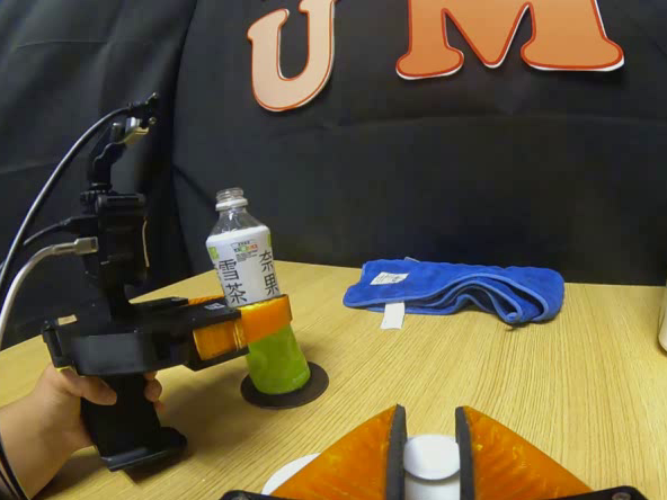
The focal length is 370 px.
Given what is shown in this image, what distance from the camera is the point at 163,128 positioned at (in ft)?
3.162

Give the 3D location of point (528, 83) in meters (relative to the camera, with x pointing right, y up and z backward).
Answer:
(0.268, 0.283, -0.414)

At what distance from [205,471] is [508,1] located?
74.7cm

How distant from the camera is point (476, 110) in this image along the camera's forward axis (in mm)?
484

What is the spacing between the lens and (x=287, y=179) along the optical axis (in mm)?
759

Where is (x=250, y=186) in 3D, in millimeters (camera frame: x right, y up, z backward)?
(-203, 169, -833)

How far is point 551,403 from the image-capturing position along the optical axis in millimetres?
242

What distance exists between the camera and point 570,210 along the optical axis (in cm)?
44.2

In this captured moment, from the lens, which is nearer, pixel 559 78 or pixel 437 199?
pixel 559 78

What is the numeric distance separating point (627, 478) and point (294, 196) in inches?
29.59

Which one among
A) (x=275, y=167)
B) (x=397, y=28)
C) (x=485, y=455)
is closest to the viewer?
(x=485, y=455)

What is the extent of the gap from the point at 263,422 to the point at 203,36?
117.3 centimetres

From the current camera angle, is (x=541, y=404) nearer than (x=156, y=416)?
No

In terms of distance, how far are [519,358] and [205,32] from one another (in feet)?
4.087

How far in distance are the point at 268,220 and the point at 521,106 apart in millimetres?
596

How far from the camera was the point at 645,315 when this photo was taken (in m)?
0.335

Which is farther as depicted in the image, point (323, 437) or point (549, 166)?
point (549, 166)

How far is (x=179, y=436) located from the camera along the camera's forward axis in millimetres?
242

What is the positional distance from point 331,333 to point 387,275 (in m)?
0.194

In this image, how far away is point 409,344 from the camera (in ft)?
1.341

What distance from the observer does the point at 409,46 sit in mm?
515

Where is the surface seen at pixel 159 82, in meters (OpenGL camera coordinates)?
(-0.596, 0.579, -0.923)

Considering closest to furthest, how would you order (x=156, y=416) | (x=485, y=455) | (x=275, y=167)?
(x=485, y=455) < (x=156, y=416) < (x=275, y=167)
